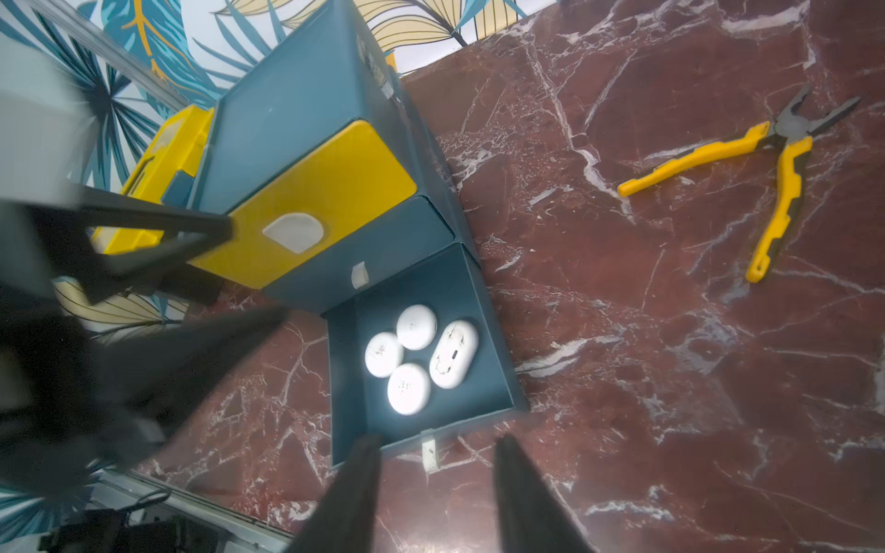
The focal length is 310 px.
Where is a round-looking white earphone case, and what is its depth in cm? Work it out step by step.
Location: (410, 379)
Opposite edges: (387, 389), (430, 389)
Size in the image = 430 - 387 = 43 px
Actual size: about 4.9 cm
Depth = focal length * actual size / size in the image = 310 * 4.9 / 43 = 35.3 cm
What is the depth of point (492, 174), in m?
0.420
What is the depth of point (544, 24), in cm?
48.6
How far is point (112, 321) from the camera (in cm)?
62.3
